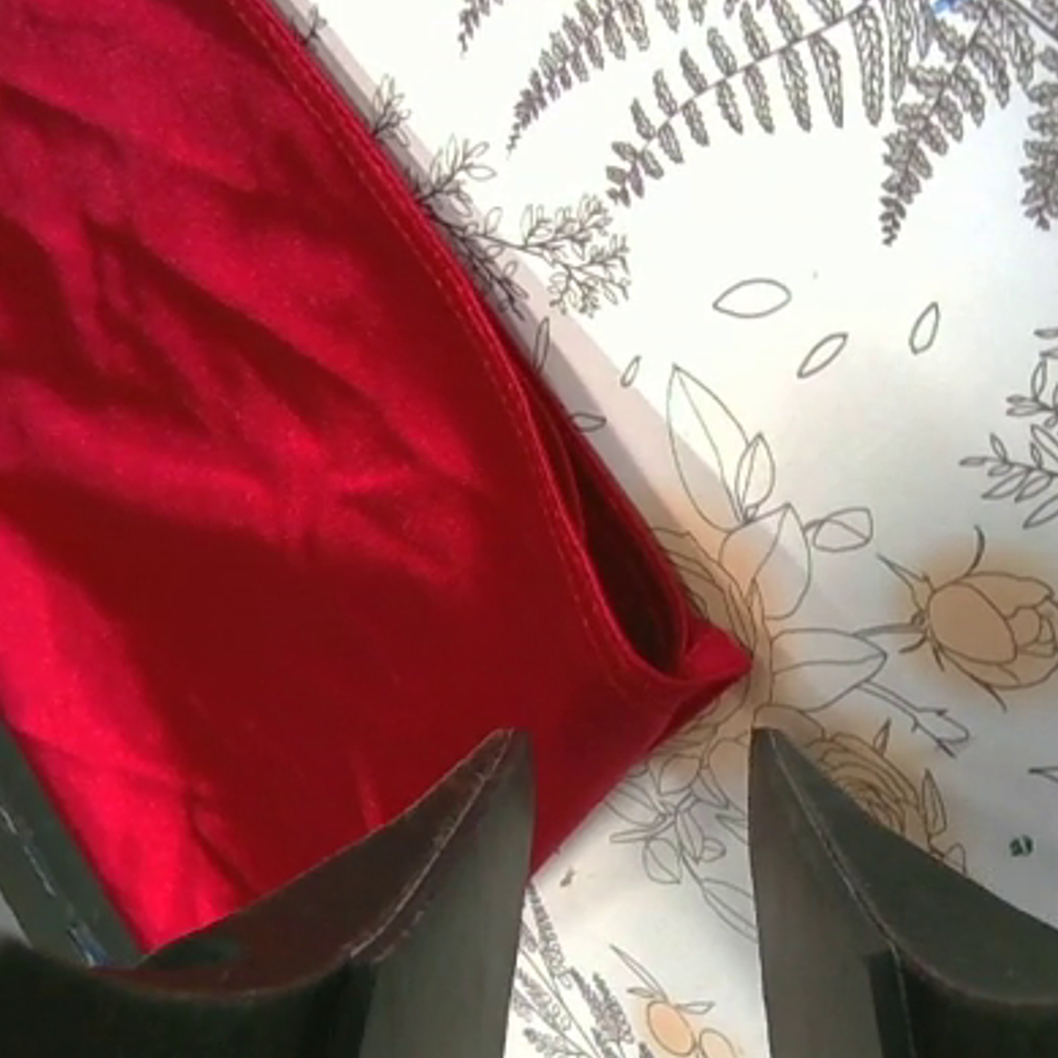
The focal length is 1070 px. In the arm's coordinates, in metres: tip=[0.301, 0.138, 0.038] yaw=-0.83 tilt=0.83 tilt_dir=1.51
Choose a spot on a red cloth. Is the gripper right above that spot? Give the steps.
Red cloth: at (257, 523)
Going straight down, the gripper lands at: (724, 708)
Offset right in the picture ≈ -0.122 m
Offset up in the picture ≈ 0.012 m
Picture right, in the arm's axes = (cos(yaw), sin(yaw)) = (cos(-0.83), sin(-0.83)) = (0.675, -0.738)
Picture up, in the arm's axes = (-sin(yaw), cos(yaw)) = (0.738, 0.675)
Move = offset right × picture right + offset up × picture up = -0.122 × (0.675, -0.738) + 0.012 × (0.738, 0.675) = (-0.073, 0.098) m
Target = tip + move = (0.301, 0.138) + (-0.073, 0.098) = (0.228, 0.236) m
Distance to move = √((-0.073)² + 0.098²) = 0.122 m
Lined up (within 0.02 m)? 0.122 ≥ 0.02, so no
